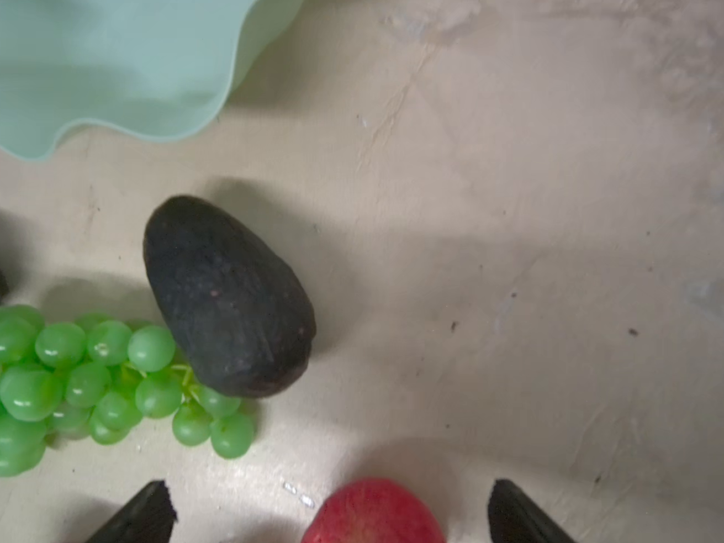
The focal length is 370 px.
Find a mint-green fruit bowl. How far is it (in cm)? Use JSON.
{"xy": [54, 48], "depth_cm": 20.1}
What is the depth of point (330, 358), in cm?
17.4
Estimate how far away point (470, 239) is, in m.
0.164
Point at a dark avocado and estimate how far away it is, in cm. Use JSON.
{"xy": [231, 297], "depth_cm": 13.4}
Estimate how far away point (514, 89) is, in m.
0.165
